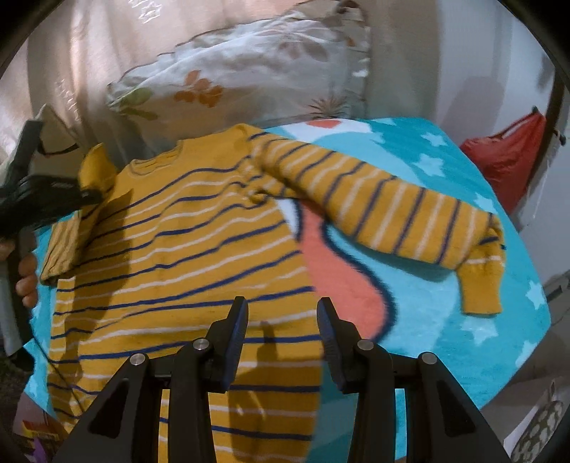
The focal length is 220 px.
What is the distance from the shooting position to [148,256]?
0.792 feet

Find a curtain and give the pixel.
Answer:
(89, 53)

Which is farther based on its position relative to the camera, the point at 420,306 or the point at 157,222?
the point at 157,222

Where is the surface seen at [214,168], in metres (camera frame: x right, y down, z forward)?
(-0.098, -0.107, 0.293)

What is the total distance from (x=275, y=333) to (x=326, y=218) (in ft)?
0.462

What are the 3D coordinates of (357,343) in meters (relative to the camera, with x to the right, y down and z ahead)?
(0.029, 0.039, 0.076)

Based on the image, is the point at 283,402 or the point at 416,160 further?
the point at 416,160

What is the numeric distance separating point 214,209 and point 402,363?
25.0 cm

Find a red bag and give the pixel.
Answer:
(509, 157)

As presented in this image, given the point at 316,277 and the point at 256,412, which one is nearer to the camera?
the point at 256,412

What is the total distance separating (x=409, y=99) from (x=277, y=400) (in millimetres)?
552

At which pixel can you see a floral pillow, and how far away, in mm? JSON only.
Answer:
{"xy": [249, 71], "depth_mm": 264}

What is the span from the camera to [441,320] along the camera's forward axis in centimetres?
17.0

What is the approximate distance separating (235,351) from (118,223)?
12.88 inches

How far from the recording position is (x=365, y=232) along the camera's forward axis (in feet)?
0.658

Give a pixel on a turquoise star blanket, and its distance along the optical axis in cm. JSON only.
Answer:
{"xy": [445, 285], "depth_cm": 18.6}

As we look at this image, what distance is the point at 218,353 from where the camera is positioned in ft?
0.242

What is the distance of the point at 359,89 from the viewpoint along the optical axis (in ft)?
1.053

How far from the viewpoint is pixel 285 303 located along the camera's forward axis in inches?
7.21

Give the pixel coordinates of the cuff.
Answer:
[94, 167]

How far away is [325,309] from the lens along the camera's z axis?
104mm

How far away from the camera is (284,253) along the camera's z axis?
0.709 ft
